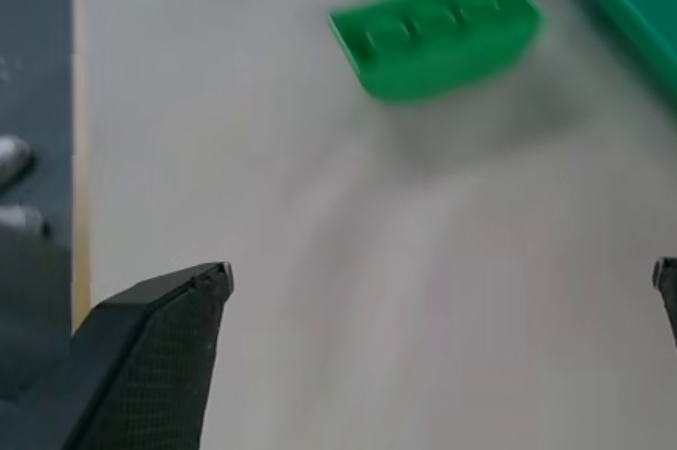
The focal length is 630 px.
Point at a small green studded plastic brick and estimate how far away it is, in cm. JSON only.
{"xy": [427, 41], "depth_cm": 19.1}
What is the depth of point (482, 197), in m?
0.192
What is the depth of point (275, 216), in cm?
19.2
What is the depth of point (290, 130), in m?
0.209
